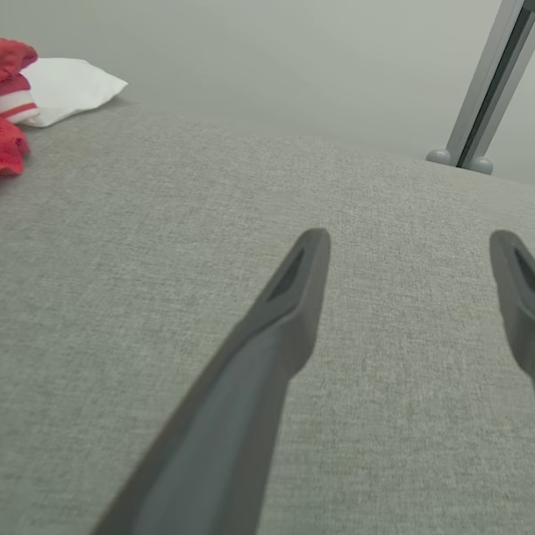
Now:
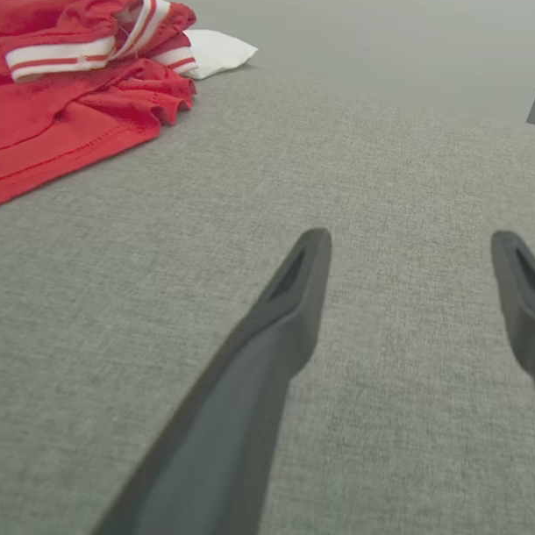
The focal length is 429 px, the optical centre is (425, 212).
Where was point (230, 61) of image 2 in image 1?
[89, 101]
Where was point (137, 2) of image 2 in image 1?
out of view
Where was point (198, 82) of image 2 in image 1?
[40, 133]
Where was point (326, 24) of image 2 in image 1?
[227, 42]
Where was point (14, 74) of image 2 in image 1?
out of view
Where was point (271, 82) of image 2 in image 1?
[138, 127]
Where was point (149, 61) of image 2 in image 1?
out of view
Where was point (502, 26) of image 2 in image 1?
[418, 53]
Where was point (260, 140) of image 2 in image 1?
[105, 217]
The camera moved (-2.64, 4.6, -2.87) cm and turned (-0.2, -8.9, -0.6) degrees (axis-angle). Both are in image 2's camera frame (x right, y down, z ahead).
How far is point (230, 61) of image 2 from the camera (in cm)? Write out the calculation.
Same point in image 1: (89, 101)
Lens distortion: too large to triangulate
Depth by eye ≈ 36.9 cm
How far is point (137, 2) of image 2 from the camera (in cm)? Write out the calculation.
Same point in image 1: out of view, so can't triangulate
Depth by eye ≈ 28.0 cm
